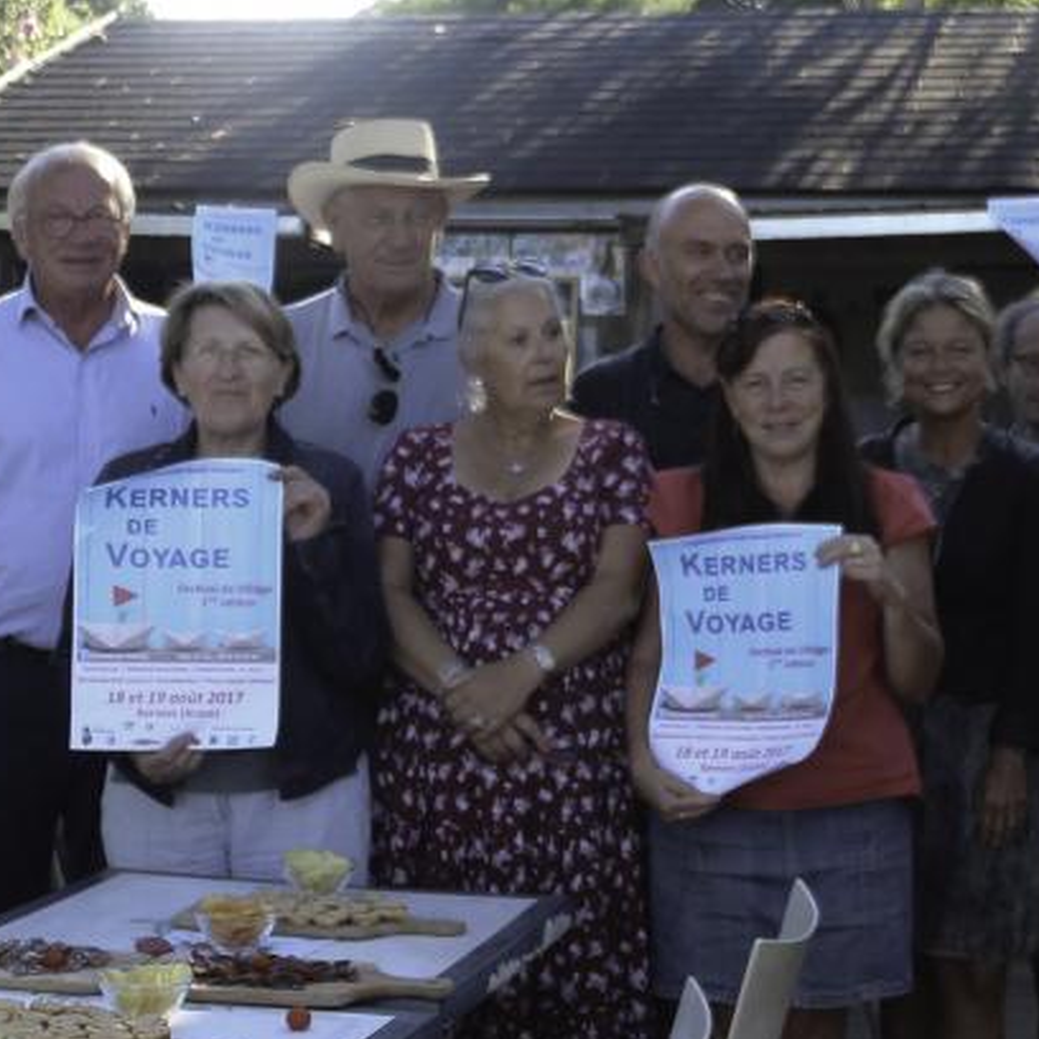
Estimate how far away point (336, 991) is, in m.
3.275
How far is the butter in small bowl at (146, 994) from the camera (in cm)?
308.6
